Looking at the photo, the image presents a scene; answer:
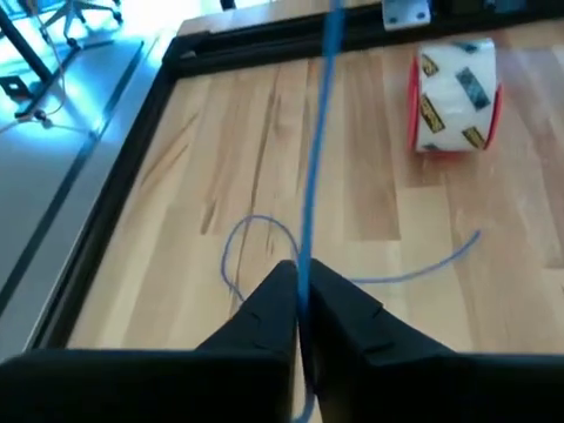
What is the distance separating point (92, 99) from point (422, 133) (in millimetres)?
2448

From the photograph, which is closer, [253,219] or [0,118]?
[253,219]

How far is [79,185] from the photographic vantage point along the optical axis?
70.40 inches

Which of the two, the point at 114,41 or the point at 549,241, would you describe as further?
the point at 114,41

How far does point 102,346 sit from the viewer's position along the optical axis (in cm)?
30.1

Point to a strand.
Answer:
(319, 140)

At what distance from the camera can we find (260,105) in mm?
454

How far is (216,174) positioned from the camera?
15.64 inches

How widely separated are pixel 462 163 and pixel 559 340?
15.5 cm

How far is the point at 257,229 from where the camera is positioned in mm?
343

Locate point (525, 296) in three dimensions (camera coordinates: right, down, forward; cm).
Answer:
(16.2, 5.7, 26.3)

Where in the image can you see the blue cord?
[303,269]

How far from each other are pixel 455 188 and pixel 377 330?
11.55 inches

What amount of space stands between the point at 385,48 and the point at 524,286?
0.32 m

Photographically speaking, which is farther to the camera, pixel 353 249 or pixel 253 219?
pixel 253 219

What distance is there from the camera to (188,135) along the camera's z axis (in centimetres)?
44.9

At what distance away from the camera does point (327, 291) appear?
81 mm

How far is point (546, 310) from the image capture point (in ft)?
0.84

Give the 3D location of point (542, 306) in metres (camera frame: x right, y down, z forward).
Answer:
(0.169, 0.062, 0.258)
